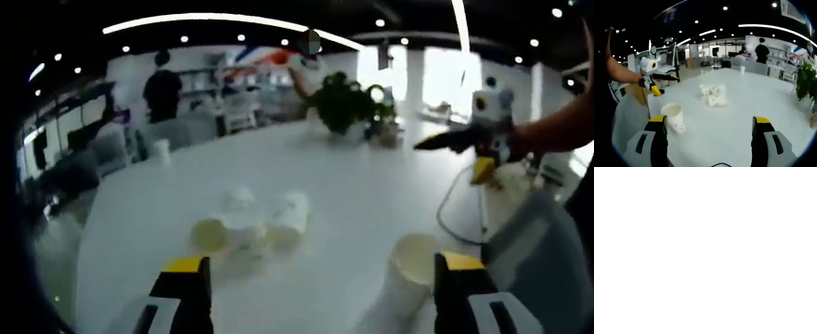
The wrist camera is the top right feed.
Give me the depth of point (687, 109). Use millimetres. Just the number.
=> 337
Give me the depth of point (765, 92). Use millimetres. Just the number.
=> 431
Give me the depth of the table at (761, 94). Use millimetres. Just the number.
=> 414
Give me the depth of point (753, 47). Use millimetres. Just the number.
=> 2537
